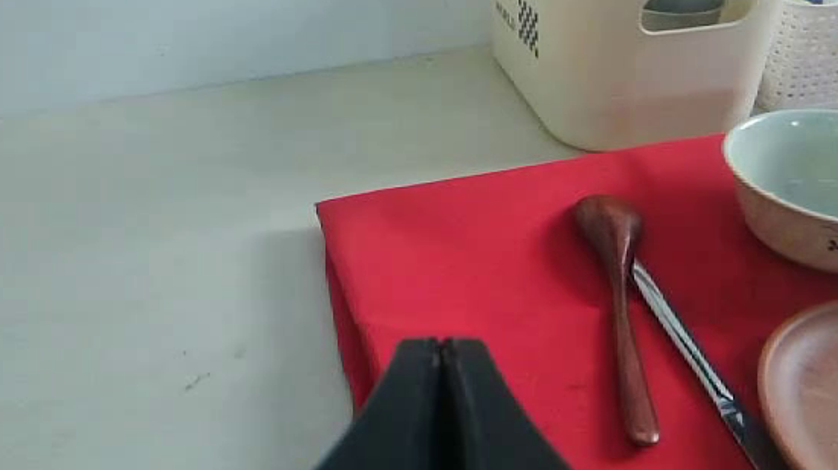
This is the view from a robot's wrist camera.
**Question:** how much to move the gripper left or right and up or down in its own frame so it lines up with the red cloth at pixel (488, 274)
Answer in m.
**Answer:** You'd move 0.026 meters to the right and 0.117 meters down.

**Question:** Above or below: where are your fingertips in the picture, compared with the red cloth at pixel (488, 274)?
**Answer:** The fingertips appear below the red cloth at pixel (488, 274) in the picture.

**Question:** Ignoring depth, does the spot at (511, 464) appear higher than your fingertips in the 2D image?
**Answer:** No.

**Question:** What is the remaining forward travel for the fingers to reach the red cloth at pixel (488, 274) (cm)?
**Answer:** Around 27.3 centimeters to go.

